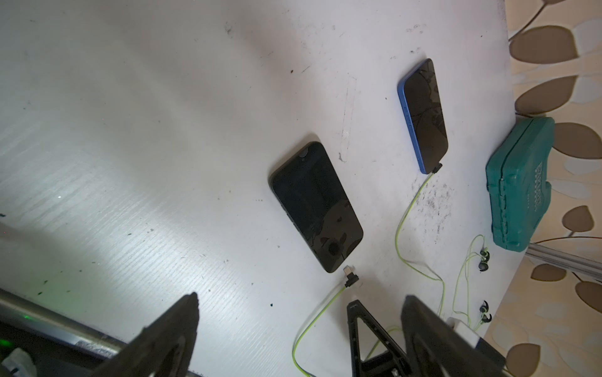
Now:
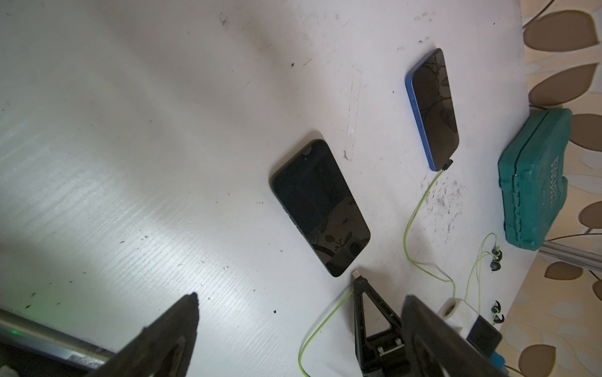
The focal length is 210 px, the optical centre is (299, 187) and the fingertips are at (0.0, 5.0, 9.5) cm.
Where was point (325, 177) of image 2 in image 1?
[321, 179]
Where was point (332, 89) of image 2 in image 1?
[329, 94]
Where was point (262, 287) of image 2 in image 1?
[260, 281]
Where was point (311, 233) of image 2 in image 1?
[306, 230]
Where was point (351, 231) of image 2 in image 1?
[345, 230]
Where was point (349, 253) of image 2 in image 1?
[342, 252]
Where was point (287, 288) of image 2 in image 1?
[283, 283]
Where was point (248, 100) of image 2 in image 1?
[250, 103]
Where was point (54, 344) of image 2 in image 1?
[63, 329]
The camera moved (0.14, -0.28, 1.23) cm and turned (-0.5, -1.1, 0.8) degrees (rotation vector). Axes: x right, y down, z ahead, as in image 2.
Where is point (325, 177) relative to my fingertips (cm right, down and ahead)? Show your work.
Match in image 1: (321, 179)
Lens distortion: small
Without the rotation = (321, 179) rotated by (0.5, 1.1, -0.8) degrees = (325, 177)
Parallax in x = 325 - 325 = 0 px, too small to triangulate
Estimated depth ≈ 21.9 cm
Right of the camera = (x - centre x) × depth / focal length = (325 - 299) × 21.9 / 210 = 2.7 cm
Down from the camera = (y - centre y) × depth / focal length = (177 - 187) × 21.9 / 210 = -1.0 cm
From the fingertips = (right, down, depth) - fingertips = (2.7, -1.0, 21.9) - (0.0, 5.0, 9.5) = (2.7, -6.0, 12.4) cm
Would the fingertips close on that exact spot? no
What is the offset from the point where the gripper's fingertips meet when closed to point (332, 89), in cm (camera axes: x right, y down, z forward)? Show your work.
Match in image 1: (329, 94)
Lens distortion: small
Without the rotation = (329, 94) rotated by (0.5, 1.1, -0.8) degrees = (332, 91)
Parallax in y = 91 - 89 = 2 px, too small to triangulate
Estimated depth ≈ 21.5 cm
Right of the camera ≈ 3.4 cm
Down from the camera ≈ -9.4 cm
From the fingertips = (right, down, depth) - fingertips = (3.4, -9.4, 21.5) - (0.0, 5.0, 9.5) = (3.4, -14.4, 12.0) cm
Would the fingertips close on that exact spot? no
